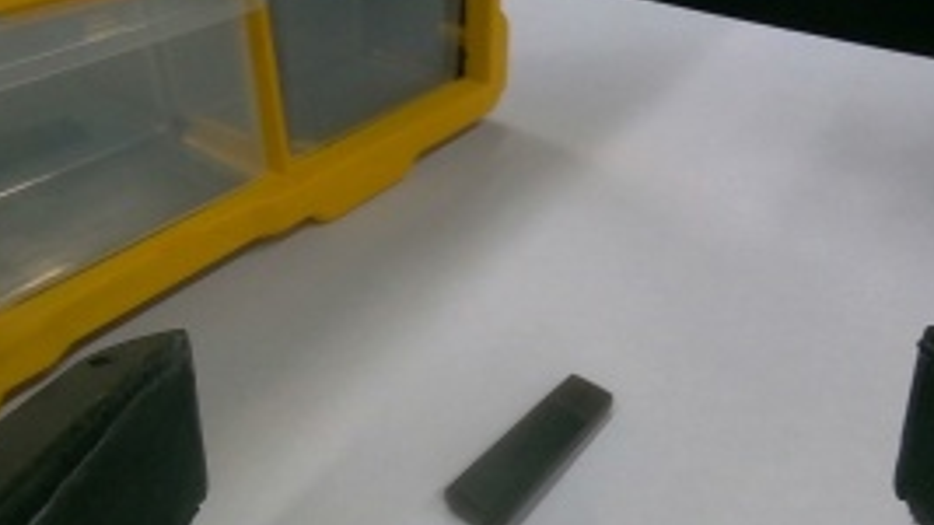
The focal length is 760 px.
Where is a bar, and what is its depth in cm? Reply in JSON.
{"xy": [529, 456], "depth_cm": 21.4}
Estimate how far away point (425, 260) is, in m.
0.297
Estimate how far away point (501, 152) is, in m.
0.365
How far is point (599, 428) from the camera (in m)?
0.234
